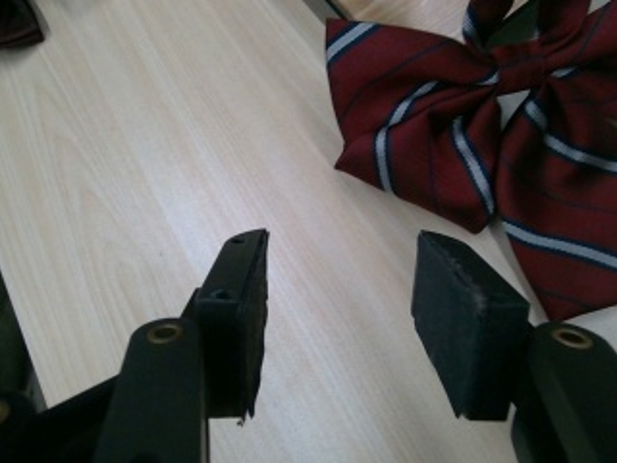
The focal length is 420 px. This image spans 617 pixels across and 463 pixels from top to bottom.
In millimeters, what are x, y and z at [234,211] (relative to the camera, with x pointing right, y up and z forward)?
(-37, 10, 206)

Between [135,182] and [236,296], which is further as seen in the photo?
[135,182]

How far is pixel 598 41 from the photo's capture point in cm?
13.9

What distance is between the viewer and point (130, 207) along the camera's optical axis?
22.4cm

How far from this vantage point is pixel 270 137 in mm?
208

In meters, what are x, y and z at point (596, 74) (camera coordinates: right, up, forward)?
(0.102, 0.055, 0.149)

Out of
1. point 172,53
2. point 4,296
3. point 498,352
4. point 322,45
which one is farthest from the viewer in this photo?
point 4,296

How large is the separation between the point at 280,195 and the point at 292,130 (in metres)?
0.033

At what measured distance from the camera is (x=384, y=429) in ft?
0.560

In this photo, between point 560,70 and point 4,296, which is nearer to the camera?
point 560,70

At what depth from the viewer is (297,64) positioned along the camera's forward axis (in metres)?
0.211

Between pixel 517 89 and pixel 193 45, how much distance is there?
0.169 m

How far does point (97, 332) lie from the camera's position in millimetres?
215

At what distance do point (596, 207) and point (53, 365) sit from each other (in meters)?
0.266

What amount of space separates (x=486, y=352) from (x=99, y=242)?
21.1 centimetres

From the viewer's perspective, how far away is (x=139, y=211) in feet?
0.726

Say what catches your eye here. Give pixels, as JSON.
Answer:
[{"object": "striped bow tie", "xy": [529, 126]}]

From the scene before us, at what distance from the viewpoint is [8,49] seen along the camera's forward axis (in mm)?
272
